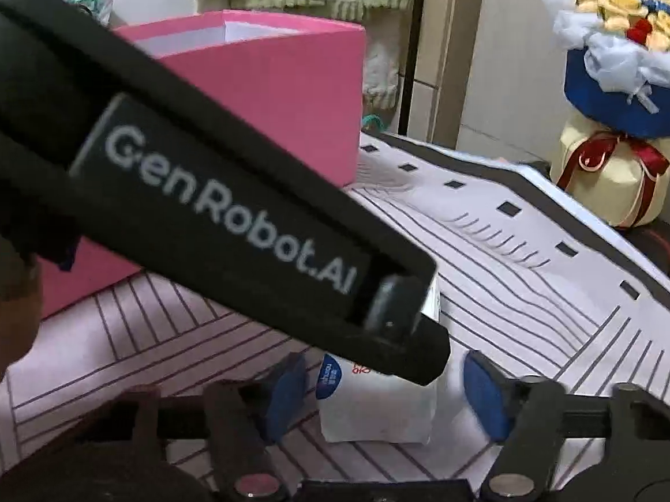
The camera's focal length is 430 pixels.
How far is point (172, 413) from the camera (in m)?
0.08
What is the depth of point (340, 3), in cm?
90.9
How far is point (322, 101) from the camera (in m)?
0.24
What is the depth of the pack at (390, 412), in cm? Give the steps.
Physical span ~ 4.0 cm
Edge pixels: (315, 394), (432, 422)
Apparent span = sqrt((432 - 315)**2 + (422 - 394)**2) = 120 px
Distance from the camera = focal length * physical span / apparent span = 430 * 4.0 / 120 = 14.3 cm
